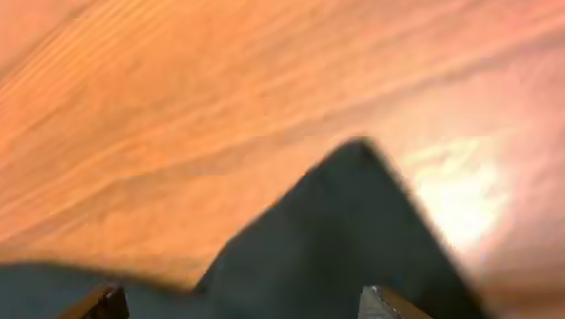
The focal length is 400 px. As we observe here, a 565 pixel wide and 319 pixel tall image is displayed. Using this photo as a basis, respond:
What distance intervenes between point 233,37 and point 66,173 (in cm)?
15.7

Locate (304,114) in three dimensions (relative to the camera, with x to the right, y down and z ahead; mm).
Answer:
(10, -22, 198)

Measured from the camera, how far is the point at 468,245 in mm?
157

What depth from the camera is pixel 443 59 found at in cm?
17.5

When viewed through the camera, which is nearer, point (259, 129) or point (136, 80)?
point (259, 129)

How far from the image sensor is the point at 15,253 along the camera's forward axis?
28.2cm

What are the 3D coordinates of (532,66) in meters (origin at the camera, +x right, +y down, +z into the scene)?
(0.094, -0.035, 0.160)

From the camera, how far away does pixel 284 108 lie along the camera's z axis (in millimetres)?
204

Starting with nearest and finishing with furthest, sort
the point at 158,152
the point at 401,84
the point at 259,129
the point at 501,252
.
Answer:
the point at 501,252, the point at 401,84, the point at 259,129, the point at 158,152

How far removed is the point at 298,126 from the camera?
7.81 inches

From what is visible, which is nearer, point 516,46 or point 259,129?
point 516,46

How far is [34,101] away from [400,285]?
1.005 ft

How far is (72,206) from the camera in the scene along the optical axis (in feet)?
0.858

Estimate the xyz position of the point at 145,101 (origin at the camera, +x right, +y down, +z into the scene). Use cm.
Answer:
(-8.9, -3.8, 25.0)

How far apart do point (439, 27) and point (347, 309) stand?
0.125 meters

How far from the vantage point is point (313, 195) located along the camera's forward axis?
18.2 centimetres

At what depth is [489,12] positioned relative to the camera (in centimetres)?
17.0

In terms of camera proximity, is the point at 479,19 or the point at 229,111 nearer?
the point at 479,19

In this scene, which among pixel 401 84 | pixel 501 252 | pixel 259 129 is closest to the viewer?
pixel 501 252

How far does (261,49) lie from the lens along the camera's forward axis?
217 millimetres

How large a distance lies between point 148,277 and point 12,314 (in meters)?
0.116

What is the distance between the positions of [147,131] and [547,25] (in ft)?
0.674

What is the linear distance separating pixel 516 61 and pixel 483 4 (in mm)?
29
